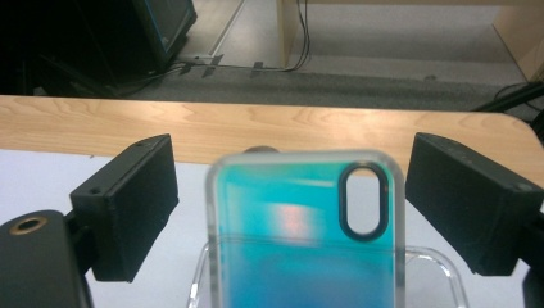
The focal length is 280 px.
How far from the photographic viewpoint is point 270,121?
0.302m

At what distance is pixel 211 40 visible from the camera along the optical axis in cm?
177.9

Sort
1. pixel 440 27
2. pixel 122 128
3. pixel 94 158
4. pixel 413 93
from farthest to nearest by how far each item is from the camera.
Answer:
pixel 440 27 → pixel 413 93 → pixel 122 128 → pixel 94 158

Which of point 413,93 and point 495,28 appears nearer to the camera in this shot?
point 413,93

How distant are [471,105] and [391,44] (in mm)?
614

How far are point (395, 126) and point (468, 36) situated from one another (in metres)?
1.868

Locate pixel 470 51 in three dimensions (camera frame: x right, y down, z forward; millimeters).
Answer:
(1122, -575, 1562)

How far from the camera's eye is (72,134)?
1.030 ft

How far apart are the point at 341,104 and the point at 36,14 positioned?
4.239 feet

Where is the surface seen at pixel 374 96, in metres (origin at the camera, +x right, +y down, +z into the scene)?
(0.508, -0.282, 1.380)

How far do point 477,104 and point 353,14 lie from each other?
1.066 m

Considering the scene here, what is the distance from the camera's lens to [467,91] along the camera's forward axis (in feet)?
4.439

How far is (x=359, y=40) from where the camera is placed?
1722 mm

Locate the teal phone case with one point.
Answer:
(304, 225)

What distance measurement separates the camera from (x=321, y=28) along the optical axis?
185.0 cm

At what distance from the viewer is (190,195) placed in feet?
0.725

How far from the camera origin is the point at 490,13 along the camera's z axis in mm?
1789

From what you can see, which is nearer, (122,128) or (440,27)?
(122,128)
